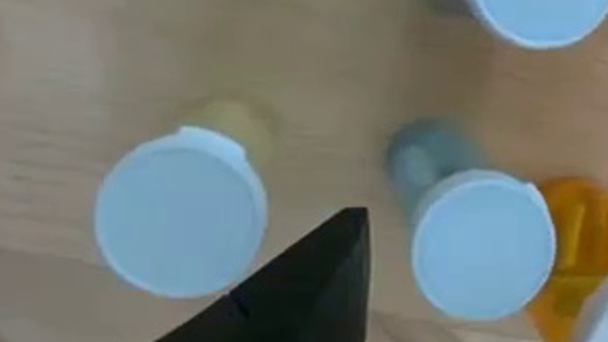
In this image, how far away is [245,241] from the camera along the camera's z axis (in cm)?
11.4

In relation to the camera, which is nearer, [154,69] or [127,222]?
[127,222]

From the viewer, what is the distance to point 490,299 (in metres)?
0.117

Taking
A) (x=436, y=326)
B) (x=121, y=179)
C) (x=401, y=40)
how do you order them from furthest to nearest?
(x=436, y=326) > (x=401, y=40) > (x=121, y=179)

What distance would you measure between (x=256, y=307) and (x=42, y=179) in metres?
0.119

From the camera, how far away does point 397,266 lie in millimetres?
182

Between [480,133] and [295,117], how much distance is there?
48mm

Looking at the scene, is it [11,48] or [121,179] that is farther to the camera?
[11,48]

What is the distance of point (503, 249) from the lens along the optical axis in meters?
0.114

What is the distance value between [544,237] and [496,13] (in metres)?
0.040

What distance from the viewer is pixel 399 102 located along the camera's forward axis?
0.558ft

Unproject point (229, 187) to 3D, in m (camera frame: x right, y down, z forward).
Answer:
(-0.011, 0.002, 0.112)

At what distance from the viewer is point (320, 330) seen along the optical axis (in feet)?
0.247

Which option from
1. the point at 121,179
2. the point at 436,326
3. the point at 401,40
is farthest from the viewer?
the point at 436,326

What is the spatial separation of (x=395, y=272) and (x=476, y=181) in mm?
75

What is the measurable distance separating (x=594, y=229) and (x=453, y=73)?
5.3 centimetres

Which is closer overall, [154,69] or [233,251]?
[233,251]

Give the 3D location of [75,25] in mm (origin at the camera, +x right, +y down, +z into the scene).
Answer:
(-52, -34, 168)

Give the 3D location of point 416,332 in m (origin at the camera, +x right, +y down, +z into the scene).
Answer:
(0.040, 0.056, 0.235)

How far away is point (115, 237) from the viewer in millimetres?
115

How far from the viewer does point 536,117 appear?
0.170 metres

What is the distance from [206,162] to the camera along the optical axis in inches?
4.40

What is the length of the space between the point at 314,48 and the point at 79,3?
5.4 centimetres
